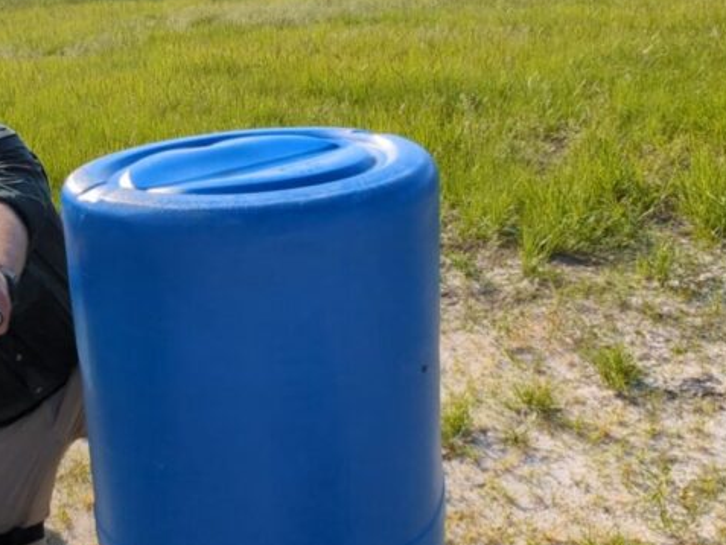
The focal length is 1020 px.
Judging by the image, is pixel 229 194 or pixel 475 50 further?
pixel 475 50

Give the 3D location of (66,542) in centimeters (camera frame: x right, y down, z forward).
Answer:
(-82, 75, 277)

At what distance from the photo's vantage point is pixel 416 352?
1.54 meters

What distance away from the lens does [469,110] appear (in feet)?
20.6

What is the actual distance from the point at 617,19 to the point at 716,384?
7.17m

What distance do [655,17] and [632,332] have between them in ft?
21.9

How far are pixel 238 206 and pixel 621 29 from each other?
845cm

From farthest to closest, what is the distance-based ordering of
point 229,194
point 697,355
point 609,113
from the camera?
1. point 609,113
2. point 697,355
3. point 229,194

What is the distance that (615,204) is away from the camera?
185 inches

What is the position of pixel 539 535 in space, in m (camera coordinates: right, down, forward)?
(0.44, 0.67, 2.71)

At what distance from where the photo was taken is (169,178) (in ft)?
4.81

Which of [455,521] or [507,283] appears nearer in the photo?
[455,521]

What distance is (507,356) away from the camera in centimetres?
365

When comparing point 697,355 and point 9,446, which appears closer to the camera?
point 9,446

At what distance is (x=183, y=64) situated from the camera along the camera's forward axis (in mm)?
8737

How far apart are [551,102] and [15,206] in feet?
15.9

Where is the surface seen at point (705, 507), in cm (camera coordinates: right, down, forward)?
(87, 60, 279)

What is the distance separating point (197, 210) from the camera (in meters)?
1.32

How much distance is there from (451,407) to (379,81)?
14.3 ft

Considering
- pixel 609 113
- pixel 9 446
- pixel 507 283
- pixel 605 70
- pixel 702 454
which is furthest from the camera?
pixel 605 70

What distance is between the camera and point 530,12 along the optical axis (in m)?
11.1

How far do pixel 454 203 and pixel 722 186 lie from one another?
3.81 ft

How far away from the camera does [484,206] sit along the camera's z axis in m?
4.73
